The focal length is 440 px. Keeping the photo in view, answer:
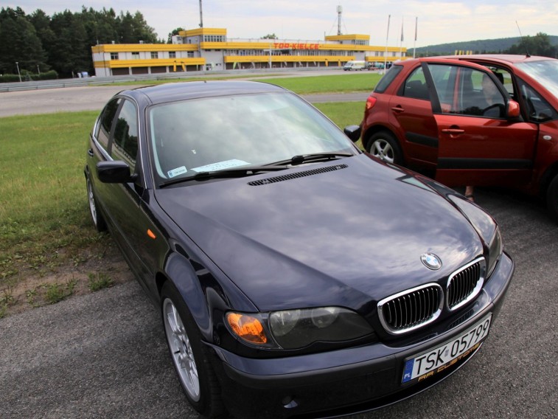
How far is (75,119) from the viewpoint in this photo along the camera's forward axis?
16.2m

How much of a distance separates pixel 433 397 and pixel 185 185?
1.88 meters

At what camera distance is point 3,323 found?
333cm

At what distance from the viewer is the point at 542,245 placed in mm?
4307

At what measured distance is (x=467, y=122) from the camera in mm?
5049

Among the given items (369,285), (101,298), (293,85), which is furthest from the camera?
(293,85)

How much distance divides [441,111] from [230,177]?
11.7 ft

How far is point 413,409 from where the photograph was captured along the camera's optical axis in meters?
2.33

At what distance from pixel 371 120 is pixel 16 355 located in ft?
16.9

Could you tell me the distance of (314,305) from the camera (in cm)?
189

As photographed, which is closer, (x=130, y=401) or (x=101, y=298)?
(x=130, y=401)

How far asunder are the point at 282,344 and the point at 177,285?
0.66 metres

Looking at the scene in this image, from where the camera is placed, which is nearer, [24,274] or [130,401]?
[130,401]

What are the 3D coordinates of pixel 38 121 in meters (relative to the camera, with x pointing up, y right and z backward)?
(3.19, -8.69, -16.02)

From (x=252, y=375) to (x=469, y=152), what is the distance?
13.7 feet

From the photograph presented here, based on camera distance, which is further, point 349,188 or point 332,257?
point 349,188

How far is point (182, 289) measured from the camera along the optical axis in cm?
216

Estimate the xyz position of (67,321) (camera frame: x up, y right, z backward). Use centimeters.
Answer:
(-84, -157, -330)

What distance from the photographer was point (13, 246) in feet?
15.2

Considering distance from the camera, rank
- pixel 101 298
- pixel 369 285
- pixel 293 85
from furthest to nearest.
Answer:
pixel 293 85 → pixel 101 298 → pixel 369 285

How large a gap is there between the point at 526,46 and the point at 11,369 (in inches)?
260

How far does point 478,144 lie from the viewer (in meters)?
4.99

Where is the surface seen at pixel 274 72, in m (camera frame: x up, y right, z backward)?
(20.25, -0.66, -65.62)
